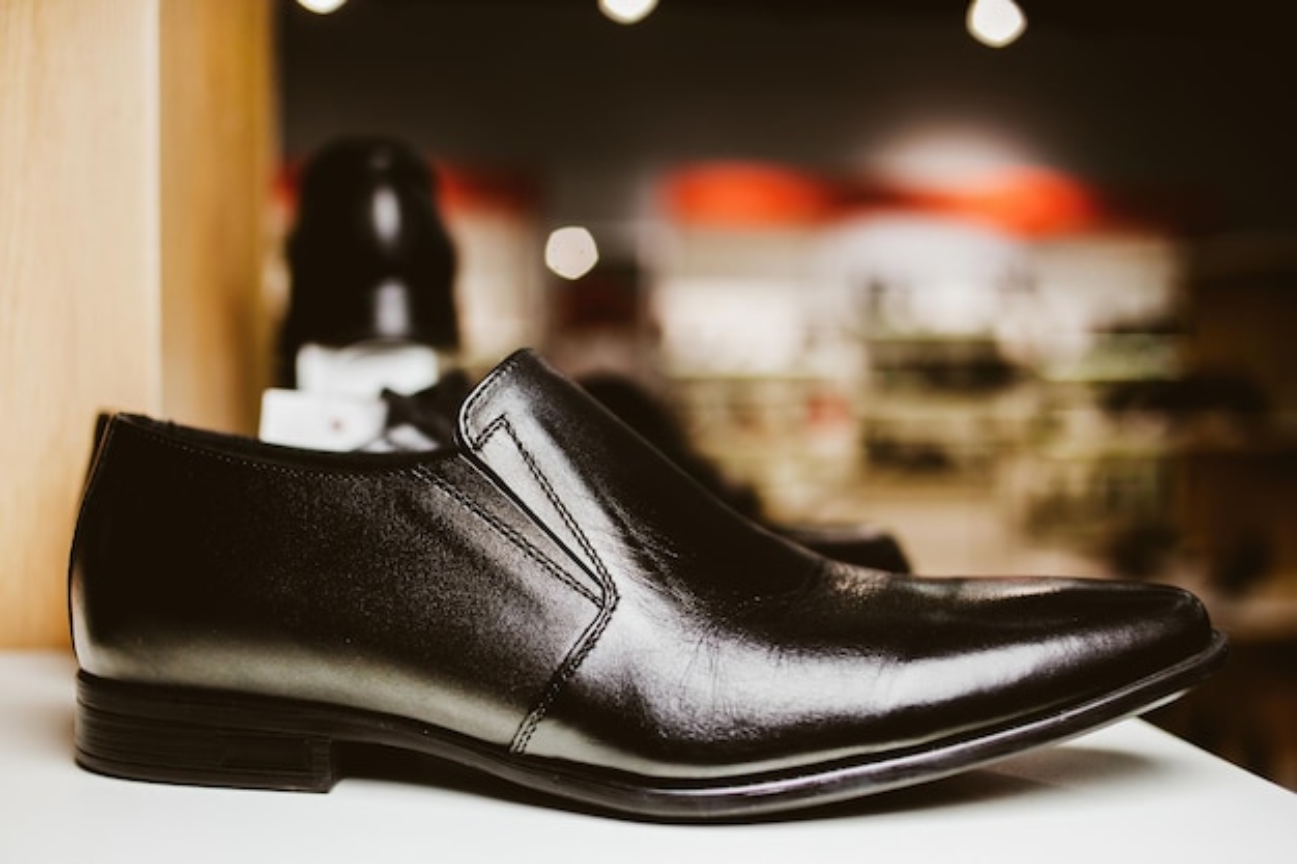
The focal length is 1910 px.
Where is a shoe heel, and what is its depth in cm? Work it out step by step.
Location: (195, 740)
Endpoints: (77, 717), (334, 765)
Size in the image = sqrt((334 - 77)^2 + (765 - 717)^2) = 261 px
Actual size: about 7.1 cm
Depth = focal length * actual size / size in the image = 1910 * 7.1 / 261 = 52.0 cm
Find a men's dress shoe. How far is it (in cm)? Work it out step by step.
Location: (560, 626)
Endpoints: (71, 577), (1198, 676)
Size in the image = sqrt((1198 - 71)^2 + (676 - 577)^2) = 1131 px
Actual size: about 30.1 cm
Depth = focal length * actual size / size in the image = 1910 * 30.1 / 1131 = 50.8 cm
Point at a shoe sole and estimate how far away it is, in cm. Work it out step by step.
Location: (315, 751)
Endpoints: (75, 734), (1202, 676)
Size in the image = sqrt((1202 - 75)^2 + (734 - 676)^2) = 1128 px
Actual size: about 30.3 cm
Depth = focal length * actual size / size in the image = 1910 * 30.3 / 1128 = 51.3 cm
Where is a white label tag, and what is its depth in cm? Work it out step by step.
Location: (322, 419)
Endpoints: (262, 417), (386, 423)
Size in the image = sqrt((386 - 262)^2 + (423 - 417)^2) = 124 px
Actual size: about 4.1 cm
Depth = focal length * actual size / size in the image = 1910 * 4.1 / 124 = 63.2 cm
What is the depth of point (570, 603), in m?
0.500
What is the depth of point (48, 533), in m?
0.700
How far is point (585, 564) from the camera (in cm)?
50.3
